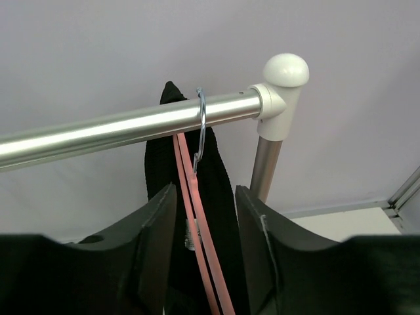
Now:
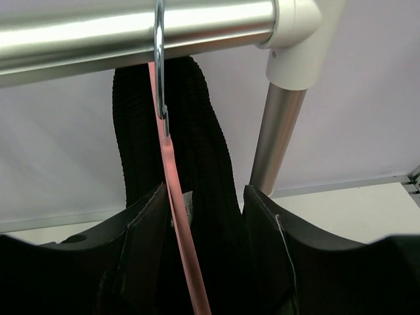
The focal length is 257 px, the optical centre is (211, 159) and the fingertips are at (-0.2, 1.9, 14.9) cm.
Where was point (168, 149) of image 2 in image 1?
[194, 181]
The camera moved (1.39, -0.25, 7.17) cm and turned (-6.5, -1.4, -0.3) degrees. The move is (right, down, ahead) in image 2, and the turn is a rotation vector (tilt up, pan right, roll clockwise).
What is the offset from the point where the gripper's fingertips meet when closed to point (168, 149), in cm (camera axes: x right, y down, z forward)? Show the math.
Match in image 1: (194, 181)
Lens distortion: small
Without the rotation = (194, 181) rotated by (6.5, 1.4, 0.3) degrees = (200, 152)
Disparity in x = 200 - 168 = 32 px
Pixels from centre = 200 - 211 = -11 px
Depth = (focal length · move right - pixels from centre · move ahead) / disparity = (257 · 1.39 - (-11) · 7.17) / 32 = (357.23 - (-78.87)) / 32 = 436.1 / 32 = 13.6 cm
Right of the camera = (x - centre x) · depth / focal length = (168 - 211) · 13.6 / 257 = -2.3 cm
Down from the camera = (y - centre y) · depth / focal length = (149 - 159) · 13.6 / 257 = -0.5 cm
From the fingertips = (right, down, depth) - fingertips = (-2.3, -0.5, 13.6) - (-0.2, 1.9, 14.9) = (-2.1, -2.4, -1.3) cm
Between the fingers? no
